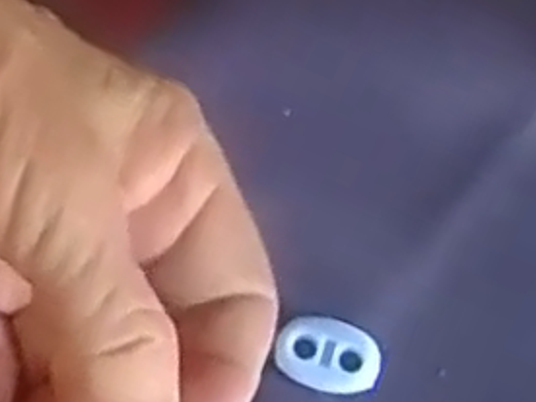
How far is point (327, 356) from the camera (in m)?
0.265
